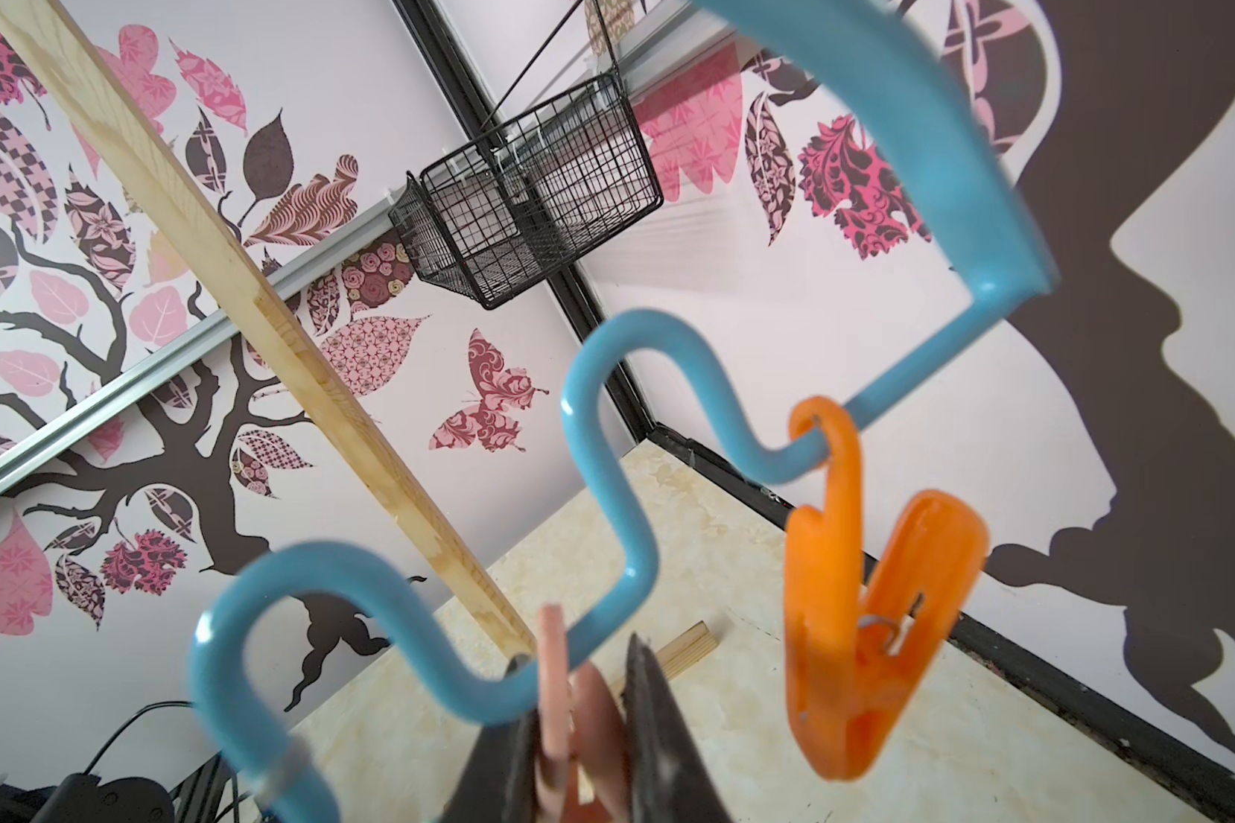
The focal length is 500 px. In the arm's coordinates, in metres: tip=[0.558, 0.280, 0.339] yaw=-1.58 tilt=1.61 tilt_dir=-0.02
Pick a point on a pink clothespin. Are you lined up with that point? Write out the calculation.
Pink clothespin: pixel (581, 739)
Going straight down, the gripper lands: below the picture
Offset right in the picture ≈ 0.002 m
Offset up in the picture ≈ -0.013 m (measured in the arm's xy plane; from this camera angle, the point appears above the landing spot)
Picture right, in the arm's axes = (cos(yaw), sin(yaw)) = (cos(-1.58), sin(-1.58)) = (-0.009, -1.000)
Picture up, in the arm's axes = (-sin(yaw), cos(yaw)) = (1.000, -0.009)
Move = offset right × picture right + offset up × picture up = 0.002 × (-0.009, -1.000) + (-0.013) × (1.000, -0.009) = (-0.013, -0.002) m
New position = tip + move = (0.558, 0.280) + (-0.013, -0.002) = (0.545, 0.278) m
Length of the move = √((-0.013)² + (-0.002)²) = 0.013 m
Lined up (within 0.02 m)? 0.013 < 0.02, so yes
